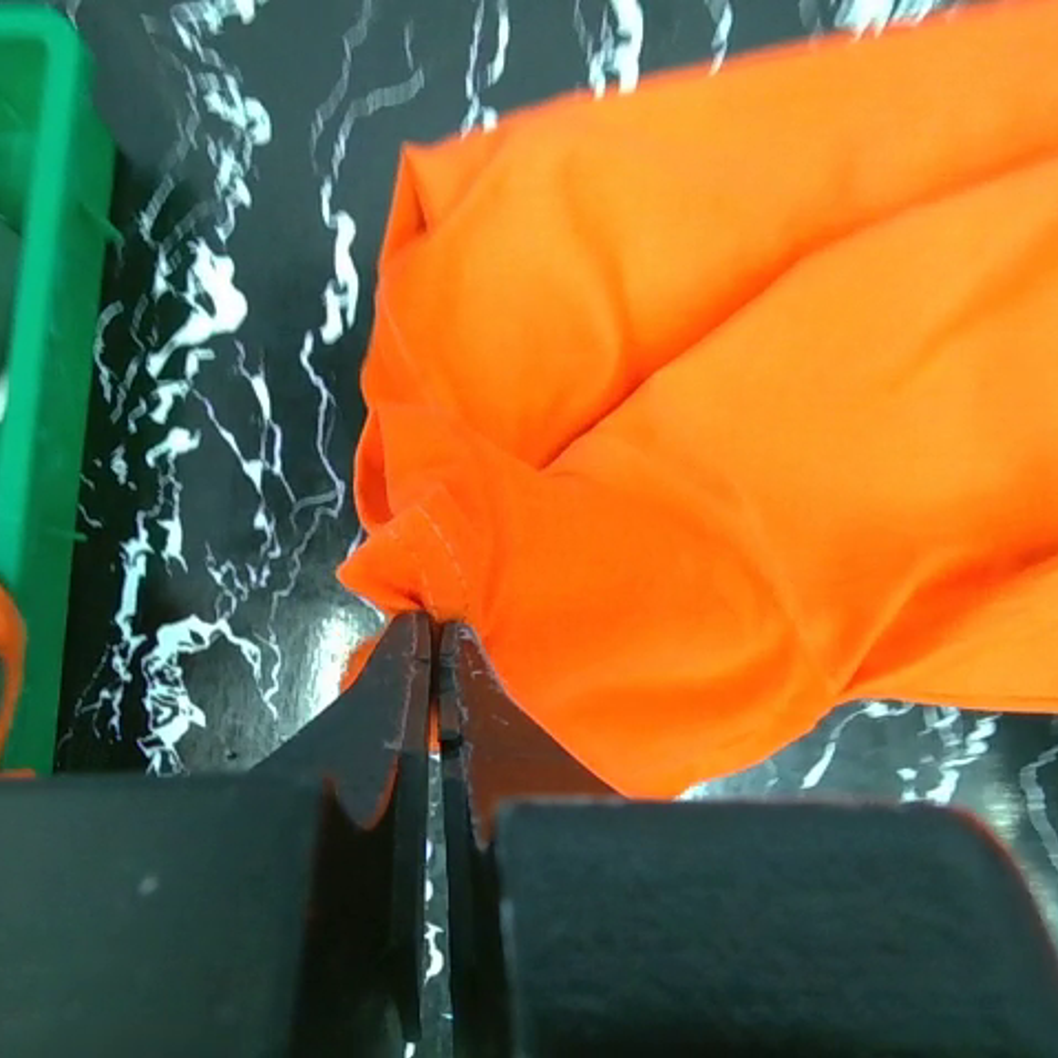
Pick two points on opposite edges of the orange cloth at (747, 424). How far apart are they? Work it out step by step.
Real size ≈ 26.3 cm
Endpoints: (747, 60), (747, 765)
Size in the image = 765 - 60 = 705 px
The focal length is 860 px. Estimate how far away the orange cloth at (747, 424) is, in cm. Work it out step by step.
Depth = focal length × real size / size in the image = 860 × 26.3 / 705 = 32.1 cm
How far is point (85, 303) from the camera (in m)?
0.337
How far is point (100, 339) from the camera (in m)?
0.355
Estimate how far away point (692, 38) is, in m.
0.348
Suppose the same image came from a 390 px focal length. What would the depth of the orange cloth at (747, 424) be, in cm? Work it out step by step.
Depth = focal length × real size / size in the image = 390 × 26.3 / 705 = 14.5 cm
